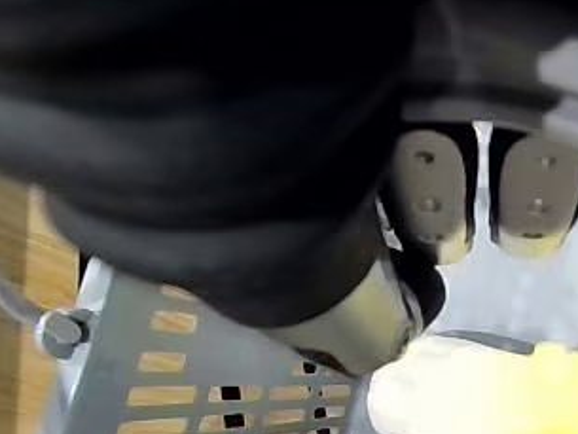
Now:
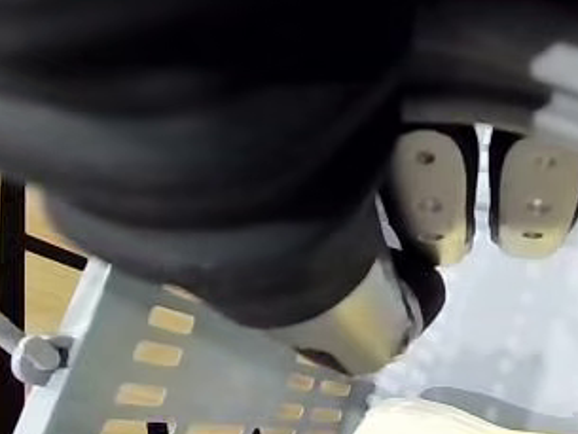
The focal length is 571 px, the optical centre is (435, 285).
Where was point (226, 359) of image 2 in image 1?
hidden
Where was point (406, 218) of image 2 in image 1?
on the gripper
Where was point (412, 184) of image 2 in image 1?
on the gripper
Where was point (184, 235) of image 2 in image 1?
on the gripper
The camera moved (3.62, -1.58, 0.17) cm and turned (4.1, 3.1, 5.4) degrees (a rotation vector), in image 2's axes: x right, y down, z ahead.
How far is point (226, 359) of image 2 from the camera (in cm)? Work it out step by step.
In image 1: hidden, so can't triangulate
Depth by eye ~ 26.9 cm
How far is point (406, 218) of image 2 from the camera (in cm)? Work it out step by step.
In image 1: it moves with the camera, so can't triangulate
Depth by eye ~ 10.1 cm
